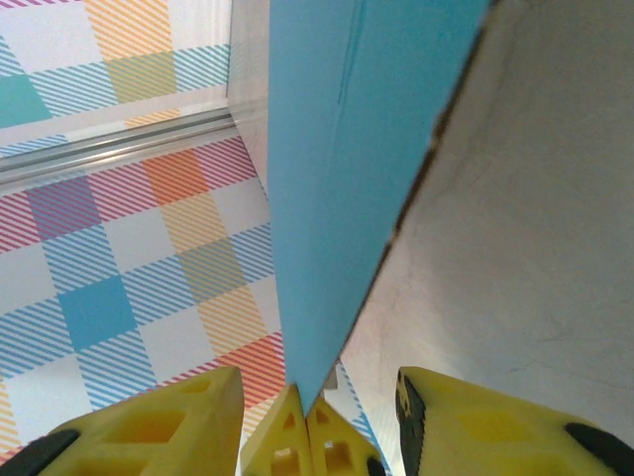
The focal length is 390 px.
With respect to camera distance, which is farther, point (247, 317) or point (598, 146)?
point (247, 317)

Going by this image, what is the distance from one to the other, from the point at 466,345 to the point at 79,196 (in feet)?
1.958

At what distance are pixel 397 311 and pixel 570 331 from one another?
173 millimetres

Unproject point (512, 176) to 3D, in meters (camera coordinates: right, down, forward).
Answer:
(0.105, -0.033, 0.204)

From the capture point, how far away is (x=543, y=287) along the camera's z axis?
20.9cm

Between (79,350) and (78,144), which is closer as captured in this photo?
(79,350)

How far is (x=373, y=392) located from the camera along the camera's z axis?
0.492m

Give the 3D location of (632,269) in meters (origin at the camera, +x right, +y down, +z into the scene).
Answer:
(0.137, 0.013, 0.165)

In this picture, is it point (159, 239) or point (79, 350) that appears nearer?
point (79, 350)

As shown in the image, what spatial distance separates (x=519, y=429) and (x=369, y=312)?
0.362 m

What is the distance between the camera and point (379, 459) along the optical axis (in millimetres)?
137

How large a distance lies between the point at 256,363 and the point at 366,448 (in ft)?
1.603

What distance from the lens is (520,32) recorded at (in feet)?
0.570

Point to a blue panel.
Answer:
[337,198]

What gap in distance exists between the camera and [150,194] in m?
0.639

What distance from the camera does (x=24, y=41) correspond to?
0.426 m

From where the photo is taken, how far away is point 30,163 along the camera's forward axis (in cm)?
58.6

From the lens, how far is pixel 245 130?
614 mm
